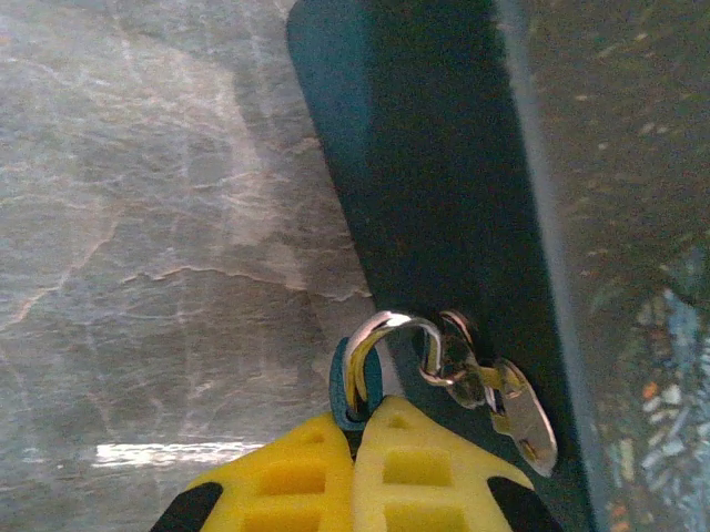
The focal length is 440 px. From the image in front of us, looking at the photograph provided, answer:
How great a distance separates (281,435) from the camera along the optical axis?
12.7cm

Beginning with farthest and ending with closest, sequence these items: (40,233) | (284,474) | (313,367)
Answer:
(313,367), (40,233), (284,474)

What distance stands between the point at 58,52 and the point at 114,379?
0.075 metres

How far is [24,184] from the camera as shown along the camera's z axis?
93mm

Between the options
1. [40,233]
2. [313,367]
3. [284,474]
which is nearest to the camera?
[284,474]

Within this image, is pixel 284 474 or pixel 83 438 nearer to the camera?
pixel 284 474

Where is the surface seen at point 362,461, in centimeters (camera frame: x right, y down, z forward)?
(0.2, 3.1, 6.8)

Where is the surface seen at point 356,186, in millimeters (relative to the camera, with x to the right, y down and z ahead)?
(2, -20, 106)

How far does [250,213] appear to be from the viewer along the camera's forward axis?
0.368ft

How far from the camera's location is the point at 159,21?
0.317 feet

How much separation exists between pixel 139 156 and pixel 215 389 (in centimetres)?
6.2

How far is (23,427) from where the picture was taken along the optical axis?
0.334 feet

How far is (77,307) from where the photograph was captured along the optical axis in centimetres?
10.1

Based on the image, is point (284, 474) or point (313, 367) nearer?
point (284, 474)

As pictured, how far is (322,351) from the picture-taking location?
127mm

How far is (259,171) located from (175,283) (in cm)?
3.5

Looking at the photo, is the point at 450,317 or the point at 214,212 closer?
the point at 450,317

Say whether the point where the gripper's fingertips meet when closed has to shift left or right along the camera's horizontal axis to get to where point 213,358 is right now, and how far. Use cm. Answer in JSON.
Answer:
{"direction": "left", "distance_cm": 3.7}

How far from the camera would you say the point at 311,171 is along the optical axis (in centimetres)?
11.6

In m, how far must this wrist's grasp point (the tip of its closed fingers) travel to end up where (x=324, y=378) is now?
0.037

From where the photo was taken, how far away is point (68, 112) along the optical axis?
94 mm

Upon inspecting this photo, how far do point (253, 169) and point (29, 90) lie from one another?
0.049m

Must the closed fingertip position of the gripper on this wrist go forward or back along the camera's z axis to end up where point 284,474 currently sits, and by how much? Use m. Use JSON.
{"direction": "back", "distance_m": 0.021}

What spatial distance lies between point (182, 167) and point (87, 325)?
44 mm

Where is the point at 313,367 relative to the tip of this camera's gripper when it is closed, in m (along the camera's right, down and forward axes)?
(-0.012, -0.005, 0.034)

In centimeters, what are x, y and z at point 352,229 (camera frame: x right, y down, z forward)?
(0.1, -1.0, 12.2)

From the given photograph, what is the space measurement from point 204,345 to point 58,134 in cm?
5.9
